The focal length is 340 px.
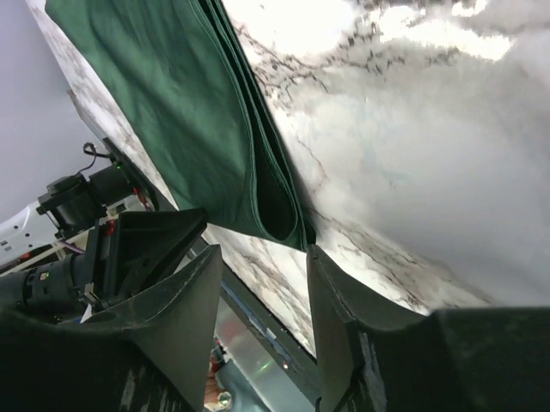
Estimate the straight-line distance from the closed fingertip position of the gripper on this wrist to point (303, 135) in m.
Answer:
0.057

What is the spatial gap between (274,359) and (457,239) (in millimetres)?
399

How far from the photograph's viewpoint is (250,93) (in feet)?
0.558

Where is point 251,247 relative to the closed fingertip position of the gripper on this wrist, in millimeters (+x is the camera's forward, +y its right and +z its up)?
(149, -17, -15)

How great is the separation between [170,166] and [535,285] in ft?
1.005

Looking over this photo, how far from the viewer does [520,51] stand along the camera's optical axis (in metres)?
0.076

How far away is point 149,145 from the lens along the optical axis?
342 mm

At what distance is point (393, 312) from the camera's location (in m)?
0.076

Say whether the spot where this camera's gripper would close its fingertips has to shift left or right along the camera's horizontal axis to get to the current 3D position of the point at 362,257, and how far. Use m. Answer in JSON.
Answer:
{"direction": "right", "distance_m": 0.049}

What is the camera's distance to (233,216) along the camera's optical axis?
0.905ft

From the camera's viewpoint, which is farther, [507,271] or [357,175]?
[357,175]

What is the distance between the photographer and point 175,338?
8.1cm

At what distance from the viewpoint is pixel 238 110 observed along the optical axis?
0.187 meters

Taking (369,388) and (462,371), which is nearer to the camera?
(462,371)

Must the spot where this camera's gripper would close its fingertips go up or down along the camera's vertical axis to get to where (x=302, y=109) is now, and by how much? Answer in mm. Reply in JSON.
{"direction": "up", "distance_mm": 62}

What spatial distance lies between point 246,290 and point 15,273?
22.9cm

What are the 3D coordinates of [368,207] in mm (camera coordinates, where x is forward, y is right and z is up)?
(147, 39, 0)

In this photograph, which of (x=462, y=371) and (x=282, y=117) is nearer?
(x=462, y=371)

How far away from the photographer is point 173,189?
1.203ft

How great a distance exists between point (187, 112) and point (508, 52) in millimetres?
199

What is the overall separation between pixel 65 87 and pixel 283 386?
31.31 inches

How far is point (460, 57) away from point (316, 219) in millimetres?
112

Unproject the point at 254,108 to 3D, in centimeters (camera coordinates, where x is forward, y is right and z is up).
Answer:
(17.3, -1.2, 5.1)

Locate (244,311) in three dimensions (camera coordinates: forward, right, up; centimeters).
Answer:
(45.1, -4.4, -13.8)

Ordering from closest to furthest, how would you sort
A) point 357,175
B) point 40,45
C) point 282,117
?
point 357,175
point 282,117
point 40,45

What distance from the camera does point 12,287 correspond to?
0.287 m

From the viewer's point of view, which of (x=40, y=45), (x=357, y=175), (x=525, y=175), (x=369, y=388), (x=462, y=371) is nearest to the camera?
(x=462, y=371)
